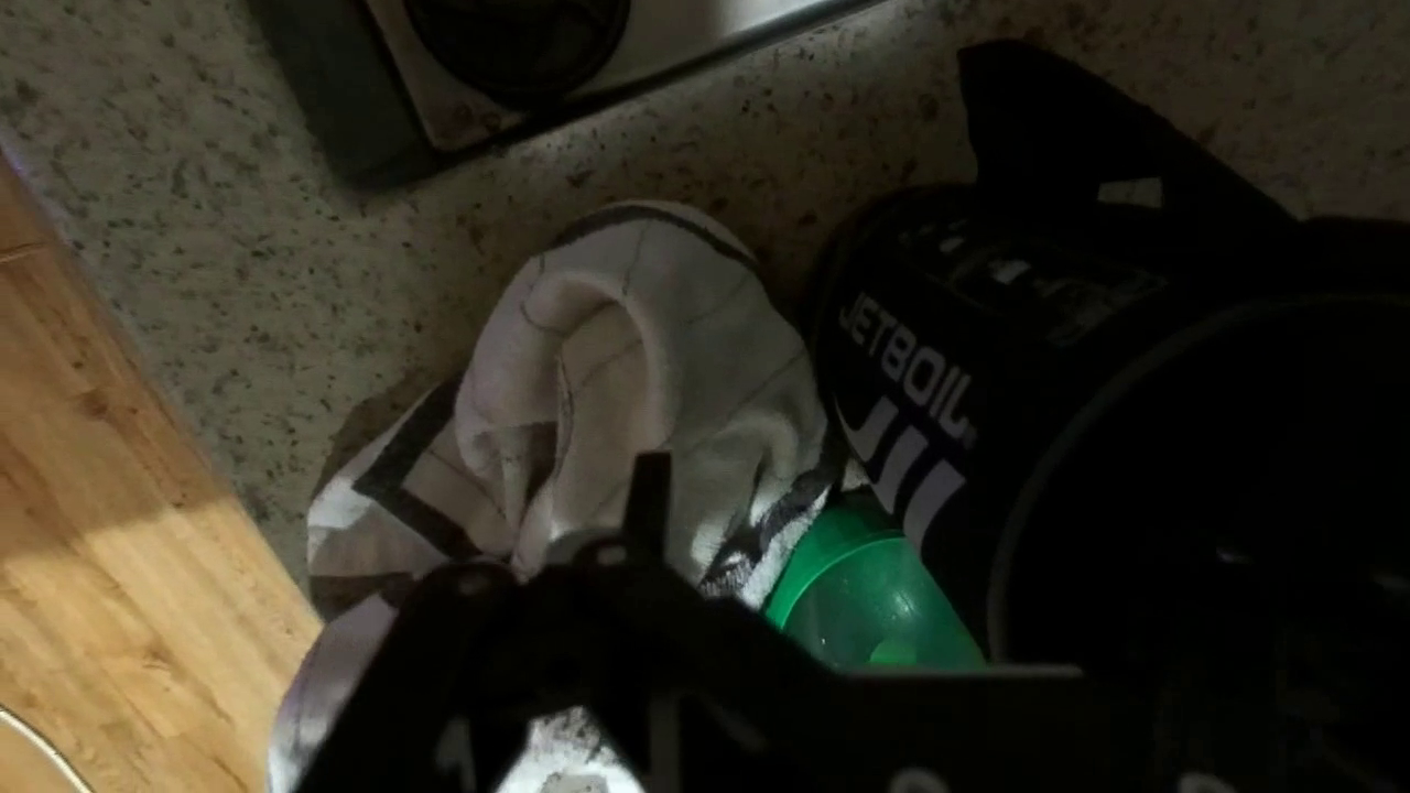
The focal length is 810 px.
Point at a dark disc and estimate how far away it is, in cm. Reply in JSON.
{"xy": [525, 47], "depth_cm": 39.1}
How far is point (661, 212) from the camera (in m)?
0.269
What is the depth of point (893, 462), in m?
0.184
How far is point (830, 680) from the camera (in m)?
0.086
